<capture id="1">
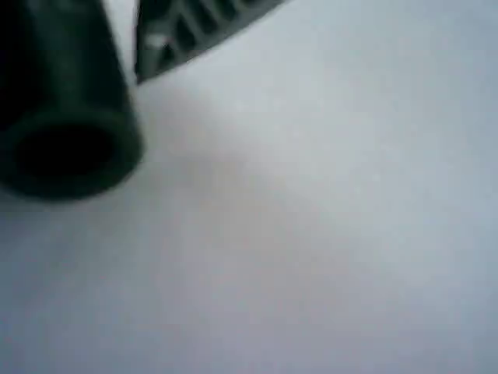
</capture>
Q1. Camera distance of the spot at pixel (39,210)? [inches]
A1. 6.4 inches

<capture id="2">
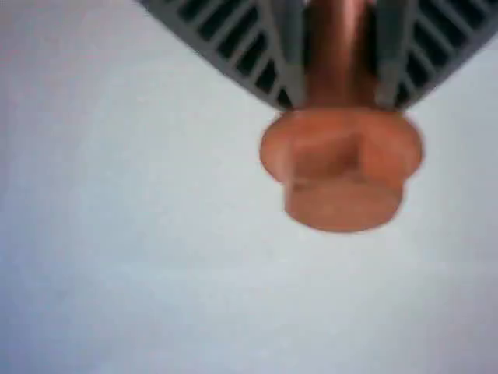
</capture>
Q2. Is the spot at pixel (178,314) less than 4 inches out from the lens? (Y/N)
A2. N

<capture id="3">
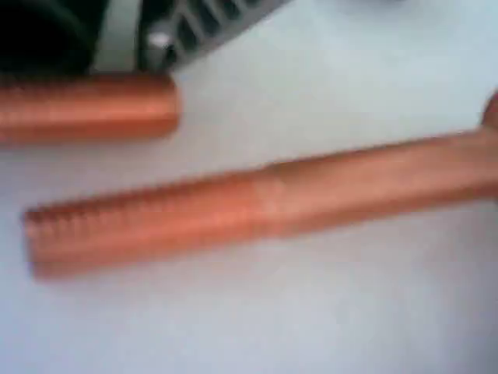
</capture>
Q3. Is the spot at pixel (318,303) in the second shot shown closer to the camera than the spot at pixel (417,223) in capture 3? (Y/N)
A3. N

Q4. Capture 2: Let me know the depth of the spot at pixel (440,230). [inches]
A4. 7.7 inches

